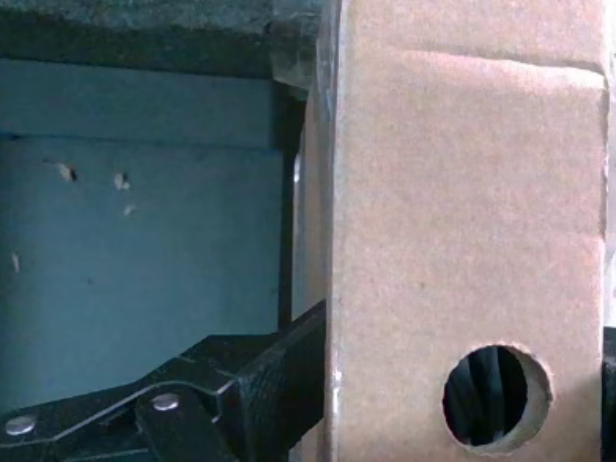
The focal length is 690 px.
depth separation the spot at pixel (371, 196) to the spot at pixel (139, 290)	26.6 centimetres
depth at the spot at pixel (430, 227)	12.0 centimetres
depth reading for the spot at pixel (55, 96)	37.6 centimetres
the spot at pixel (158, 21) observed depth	32.4 centimetres
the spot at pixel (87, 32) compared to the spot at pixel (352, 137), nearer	The spot at pixel (352, 137)
